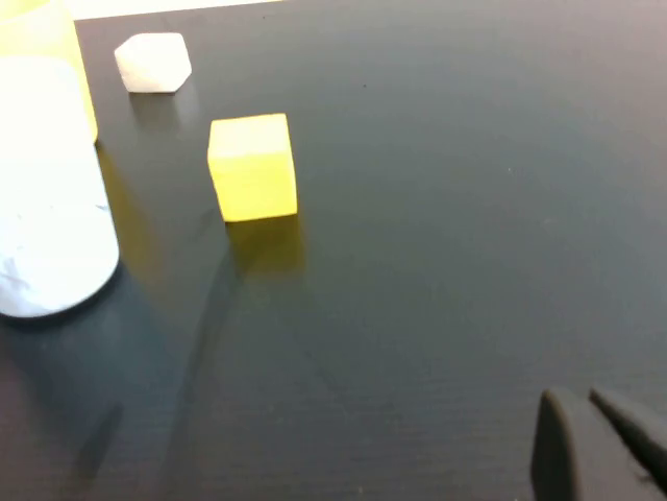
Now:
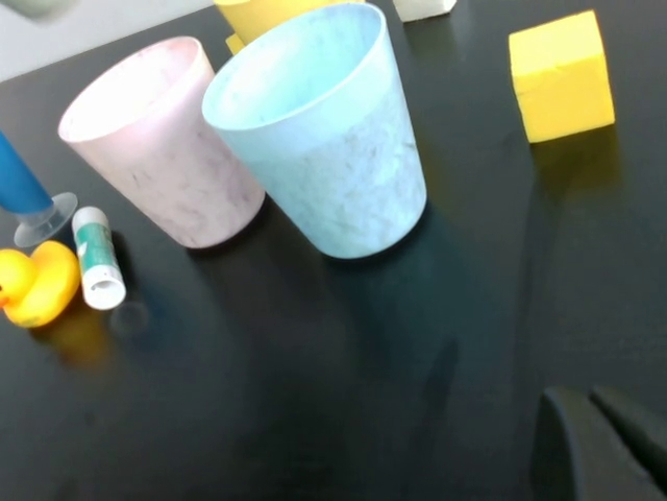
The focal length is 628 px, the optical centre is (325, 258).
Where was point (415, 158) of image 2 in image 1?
[106, 219]
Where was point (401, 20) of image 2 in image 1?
[127, 89]
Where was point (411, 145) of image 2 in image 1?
[102, 207]
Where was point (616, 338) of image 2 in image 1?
[266, 405]
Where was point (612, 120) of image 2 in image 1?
[295, 211]
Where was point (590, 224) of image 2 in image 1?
[263, 300]
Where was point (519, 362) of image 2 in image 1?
[177, 428]
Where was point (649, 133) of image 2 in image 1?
[322, 225]
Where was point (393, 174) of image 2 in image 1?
[79, 233]
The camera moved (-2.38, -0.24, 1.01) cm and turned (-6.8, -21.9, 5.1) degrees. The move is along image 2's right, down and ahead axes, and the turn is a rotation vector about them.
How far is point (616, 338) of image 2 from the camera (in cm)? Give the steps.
Same point in image 1: (266, 405)
Lens distortion: small
Without the rotation = (266, 405) rotated by (6.8, 21.9, -5.1) degrees = (521, 326)
Disparity in x = 521 - 616 = -95 px
Pixels from centre = 521 - 325 = 196 px
Depth = (focal length × move right - pixels from centre × move ahead) / disparity = (628 × (-2.38) - 196 × 1.01) / (-95) = (-1494.64 - 197.96) / (-95) = -1692.6 / (-95) = 17.8 cm
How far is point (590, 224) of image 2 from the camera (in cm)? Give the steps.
Same point in image 1: (263, 300)
Lens distortion: small
Without the rotation = (263, 300) rotated by (6.8, 21.9, -5.1) degrees = (509, 219)
Disparity in x = 509 - 590 = -81 px
Pixels from centre = 509 - 325 = 184 px
Depth = (focal length × move right - pixels from centre × move ahead) / disparity = (628 × (-2.38) - 184 × 1.01) / (-81) = (-1494.64 - 185.84) / (-81) = -1680.48 / (-81) = 20.7 cm
